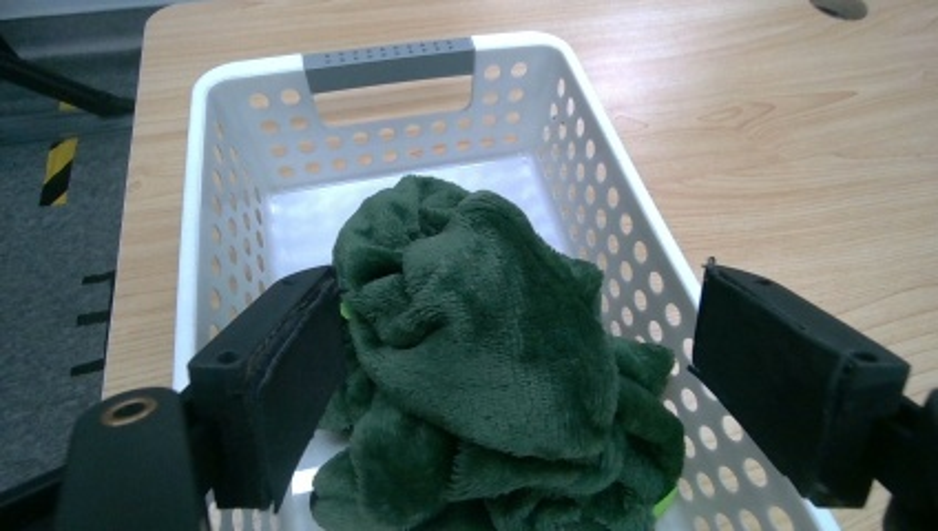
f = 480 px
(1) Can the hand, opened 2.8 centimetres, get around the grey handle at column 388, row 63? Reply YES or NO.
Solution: YES
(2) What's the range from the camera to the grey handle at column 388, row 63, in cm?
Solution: Roughly 22.2 centimetres.
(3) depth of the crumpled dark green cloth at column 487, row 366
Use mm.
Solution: It's roughly 135 millimetres from the lens.
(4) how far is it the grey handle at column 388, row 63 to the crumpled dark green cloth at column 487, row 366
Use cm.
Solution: About 15.5 centimetres, straight-line.
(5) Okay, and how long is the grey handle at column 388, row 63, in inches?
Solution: About 3.1 inches, I think.
